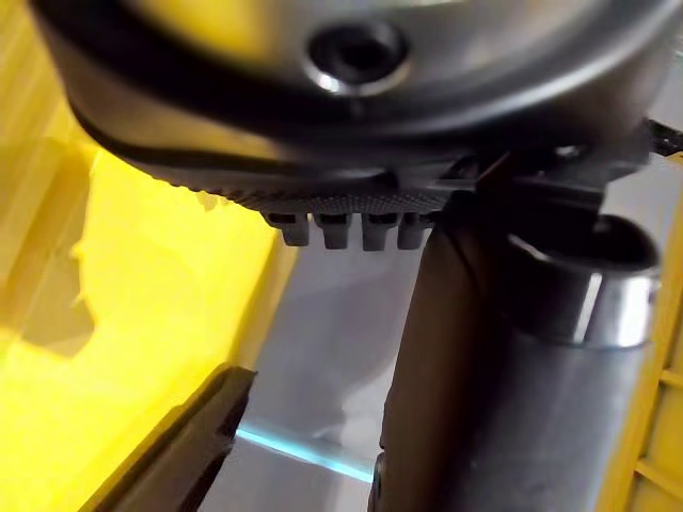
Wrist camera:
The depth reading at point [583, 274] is 4cm.
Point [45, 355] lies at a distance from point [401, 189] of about 14cm.
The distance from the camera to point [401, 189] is 7cm.
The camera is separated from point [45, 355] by 11cm.
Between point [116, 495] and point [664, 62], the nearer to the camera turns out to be point [664, 62].
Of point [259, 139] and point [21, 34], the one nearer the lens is point [259, 139].
